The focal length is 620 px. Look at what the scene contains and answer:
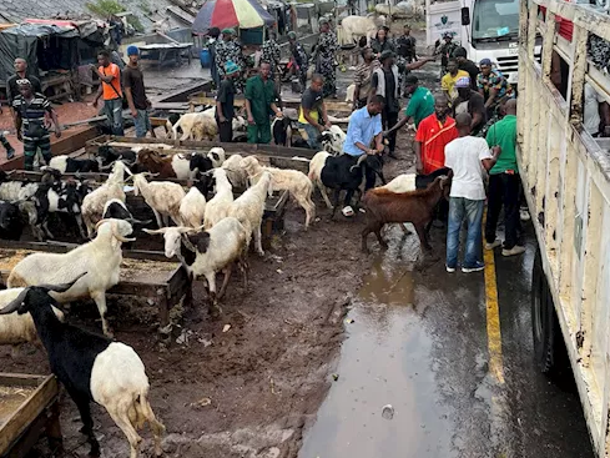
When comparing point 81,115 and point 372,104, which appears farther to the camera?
point 81,115

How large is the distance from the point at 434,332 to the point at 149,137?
8.13 meters

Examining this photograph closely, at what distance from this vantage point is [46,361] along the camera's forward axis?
651cm

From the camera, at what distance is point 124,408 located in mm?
4743

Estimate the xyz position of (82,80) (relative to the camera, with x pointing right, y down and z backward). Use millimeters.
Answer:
(-7459, -4986, -20509)

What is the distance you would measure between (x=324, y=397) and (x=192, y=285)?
2675 millimetres

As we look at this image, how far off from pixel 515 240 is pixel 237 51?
939 cm

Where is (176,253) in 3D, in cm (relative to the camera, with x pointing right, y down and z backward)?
(-150, 29, -722)

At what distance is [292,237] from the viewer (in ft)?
30.7

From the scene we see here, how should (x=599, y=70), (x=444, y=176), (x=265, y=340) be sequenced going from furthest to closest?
1. (x=444, y=176)
2. (x=265, y=340)
3. (x=599, y=70)

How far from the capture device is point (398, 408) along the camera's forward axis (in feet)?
18.3

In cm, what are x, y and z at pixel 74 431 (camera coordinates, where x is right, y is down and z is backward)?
(-205, 179, -549)

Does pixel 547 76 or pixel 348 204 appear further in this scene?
pixel 348 204

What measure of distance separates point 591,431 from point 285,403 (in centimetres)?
287

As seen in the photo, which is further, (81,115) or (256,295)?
(81,115)

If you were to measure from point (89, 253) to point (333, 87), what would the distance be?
12553mm

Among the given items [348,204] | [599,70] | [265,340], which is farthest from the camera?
[348,204]

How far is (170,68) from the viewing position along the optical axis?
2540 centimetres

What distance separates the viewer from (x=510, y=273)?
7.86 meters

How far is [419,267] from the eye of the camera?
8.19 m

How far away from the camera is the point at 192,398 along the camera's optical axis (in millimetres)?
5824

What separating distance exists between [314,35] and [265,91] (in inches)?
584

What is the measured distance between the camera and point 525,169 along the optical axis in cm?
700
